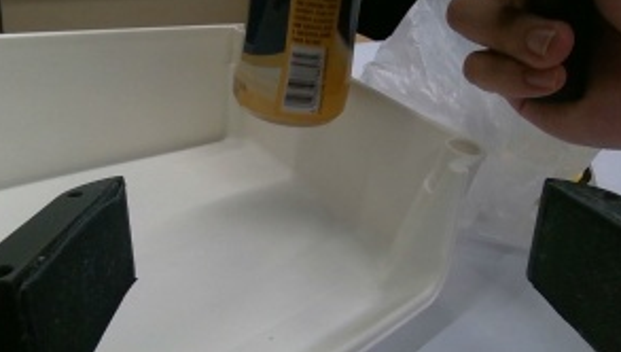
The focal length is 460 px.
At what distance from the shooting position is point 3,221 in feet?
0.751

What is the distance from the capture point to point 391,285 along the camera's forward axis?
239 millimetres

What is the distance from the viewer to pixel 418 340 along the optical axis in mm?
221

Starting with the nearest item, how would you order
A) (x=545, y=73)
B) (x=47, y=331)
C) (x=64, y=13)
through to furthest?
(x=47, y=331) < (x=545, y=73) < (x=64, y=13)

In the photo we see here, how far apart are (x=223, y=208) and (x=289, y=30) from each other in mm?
116

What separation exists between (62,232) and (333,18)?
167 millimetres

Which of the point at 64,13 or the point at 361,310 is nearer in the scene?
the point at 361,310

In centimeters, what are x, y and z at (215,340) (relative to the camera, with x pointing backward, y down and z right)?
(-19.7, 7.2, -4.2)

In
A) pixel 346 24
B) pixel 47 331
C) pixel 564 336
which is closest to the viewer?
pixel 47 331

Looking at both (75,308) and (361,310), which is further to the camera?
(361,310)

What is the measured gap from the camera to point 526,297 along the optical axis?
260mm

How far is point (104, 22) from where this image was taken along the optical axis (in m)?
1.475

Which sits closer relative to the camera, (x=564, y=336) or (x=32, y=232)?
(x=32, y=232)

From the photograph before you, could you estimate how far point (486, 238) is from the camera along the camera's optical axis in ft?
0.971

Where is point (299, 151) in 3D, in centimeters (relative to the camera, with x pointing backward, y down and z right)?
(-30.9, -1.6, -0.8)

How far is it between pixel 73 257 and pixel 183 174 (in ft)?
0.755

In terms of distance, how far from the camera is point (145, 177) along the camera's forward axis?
286 millimetres

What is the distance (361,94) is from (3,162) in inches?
7.96

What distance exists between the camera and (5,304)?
5.8 centimetres

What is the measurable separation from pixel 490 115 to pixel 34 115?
0.867 ft

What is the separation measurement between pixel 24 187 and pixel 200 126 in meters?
0.119

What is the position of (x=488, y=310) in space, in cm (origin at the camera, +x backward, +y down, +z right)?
(-24.6, 7.1, 9.4)

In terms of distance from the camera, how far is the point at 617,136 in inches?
7.75
